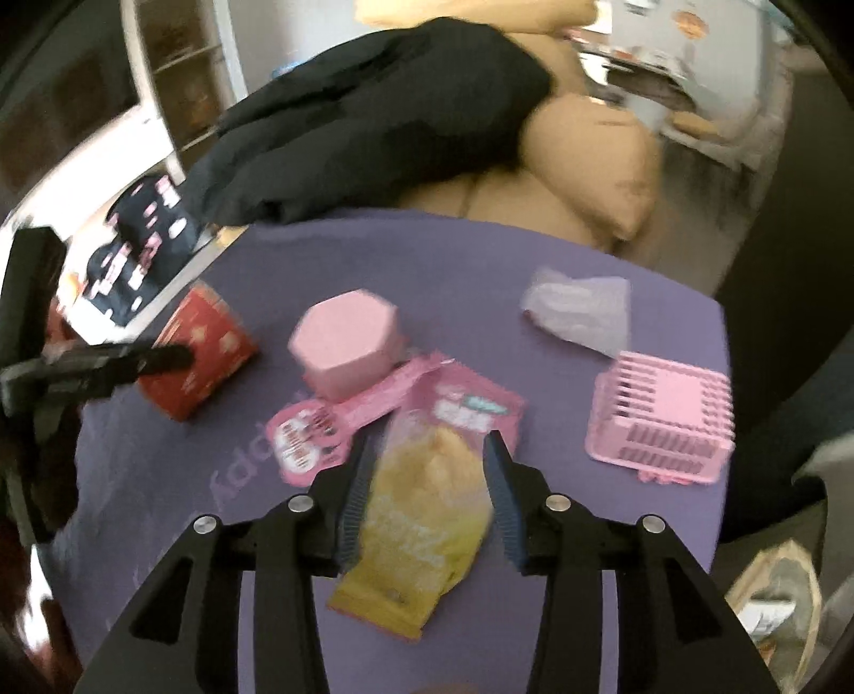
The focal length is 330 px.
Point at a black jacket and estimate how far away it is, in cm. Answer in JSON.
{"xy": [374, 117], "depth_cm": 33.6}
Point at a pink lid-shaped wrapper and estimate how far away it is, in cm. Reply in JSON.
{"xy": [315, 432], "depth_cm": 16.2}
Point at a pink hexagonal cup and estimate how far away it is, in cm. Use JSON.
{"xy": [347, 341], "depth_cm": 17.8}
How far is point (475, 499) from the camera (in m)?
0.14
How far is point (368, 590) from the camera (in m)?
0.10
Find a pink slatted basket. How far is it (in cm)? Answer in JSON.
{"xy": [662, 416], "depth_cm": 12.3}
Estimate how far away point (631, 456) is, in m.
0.14
